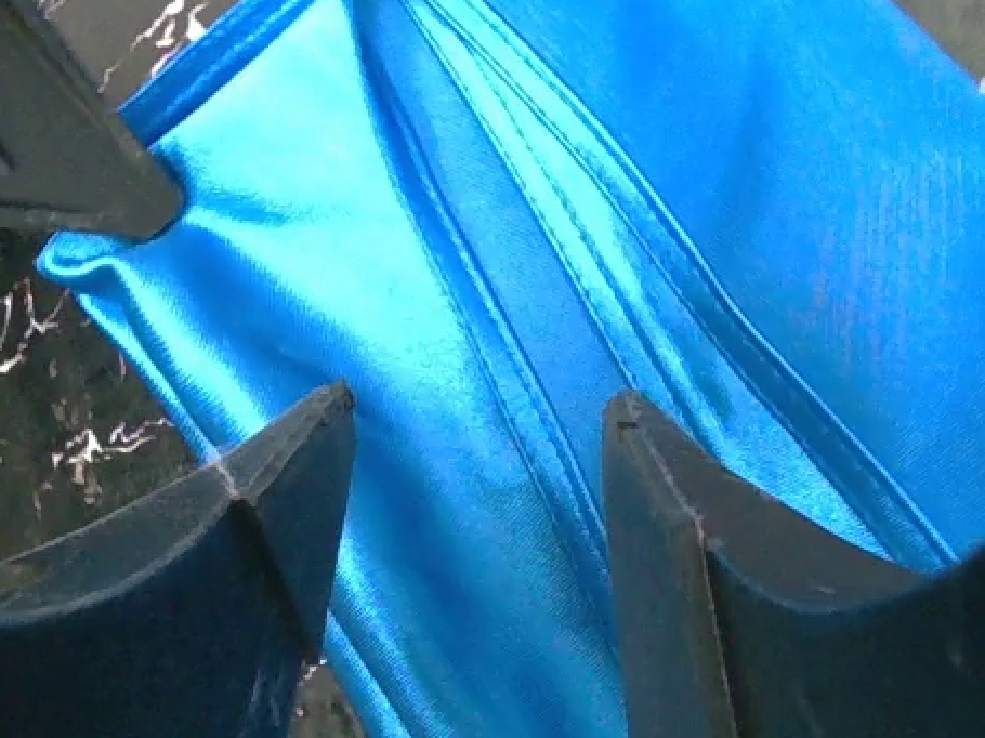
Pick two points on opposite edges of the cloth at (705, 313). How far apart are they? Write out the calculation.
Real span ≈ 15.3 cm
Opposite edges: (329, 653), (966, 79)
Apparent span = √((966 − 329)² + (653 − 79)²) = 857 px
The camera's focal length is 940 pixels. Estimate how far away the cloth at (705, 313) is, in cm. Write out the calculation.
Distance from the camera = focal length × real span ÷ apparent span = 940 × 15.3 ÷ 857 = 16.8 cm
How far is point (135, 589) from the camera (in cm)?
6.9
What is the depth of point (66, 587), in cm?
6.9
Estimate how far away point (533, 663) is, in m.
0.17
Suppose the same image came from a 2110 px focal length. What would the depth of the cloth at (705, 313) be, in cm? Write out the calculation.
Distance from the camera = focal length × real span ÷ apparent span = 2110 × 15.3 ÷ 857 = 37.7 cm
